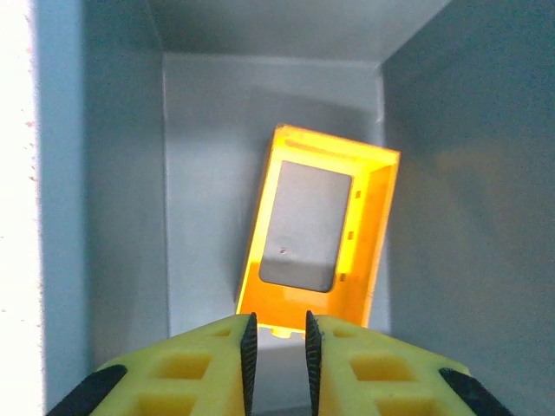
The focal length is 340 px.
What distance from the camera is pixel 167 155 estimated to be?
18.2 centimetres

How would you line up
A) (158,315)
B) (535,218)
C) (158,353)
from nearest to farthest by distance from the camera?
(158,353), (535,218), (158,315)

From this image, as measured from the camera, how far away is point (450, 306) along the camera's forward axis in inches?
5.78

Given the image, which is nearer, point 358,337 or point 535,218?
point 358,337

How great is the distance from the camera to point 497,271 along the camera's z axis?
0.12 m

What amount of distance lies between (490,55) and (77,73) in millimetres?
134

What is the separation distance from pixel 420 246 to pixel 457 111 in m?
0.07

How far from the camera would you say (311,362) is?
8.1cm

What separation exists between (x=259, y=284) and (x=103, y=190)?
0.387 feet

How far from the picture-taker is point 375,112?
20.4 cm

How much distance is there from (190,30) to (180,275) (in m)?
0.12

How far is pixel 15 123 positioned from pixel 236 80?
118mm

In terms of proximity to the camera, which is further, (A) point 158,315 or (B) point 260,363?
(B) point 260,363

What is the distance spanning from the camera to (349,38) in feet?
0.56

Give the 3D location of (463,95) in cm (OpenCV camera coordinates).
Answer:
(7.6, -4.5, 13.6)

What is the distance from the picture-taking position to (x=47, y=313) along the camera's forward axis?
2.73 inches

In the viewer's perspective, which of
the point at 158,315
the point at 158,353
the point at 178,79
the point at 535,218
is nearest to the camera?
the point at 158,353

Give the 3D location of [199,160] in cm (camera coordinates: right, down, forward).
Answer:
(-4.3, -2.6, 18.5)

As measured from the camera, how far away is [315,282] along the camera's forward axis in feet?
0.64

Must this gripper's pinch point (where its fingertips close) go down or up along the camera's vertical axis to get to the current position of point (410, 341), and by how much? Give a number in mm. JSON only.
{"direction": "down", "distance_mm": 39}

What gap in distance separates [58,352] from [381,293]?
0.17 m

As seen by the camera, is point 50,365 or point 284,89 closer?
point 50,365

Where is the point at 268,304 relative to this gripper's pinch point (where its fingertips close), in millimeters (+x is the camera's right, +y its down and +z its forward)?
(-6, 18, 90)

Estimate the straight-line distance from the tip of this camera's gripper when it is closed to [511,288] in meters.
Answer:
0.08

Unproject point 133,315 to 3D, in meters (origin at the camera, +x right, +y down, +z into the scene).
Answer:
(-0.047, 0.035, 0.108)

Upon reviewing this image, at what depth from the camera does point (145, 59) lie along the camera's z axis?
13.8 centimetres

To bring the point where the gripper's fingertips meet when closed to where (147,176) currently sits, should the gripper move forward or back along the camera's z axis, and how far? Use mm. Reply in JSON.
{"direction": "forward", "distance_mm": 46}
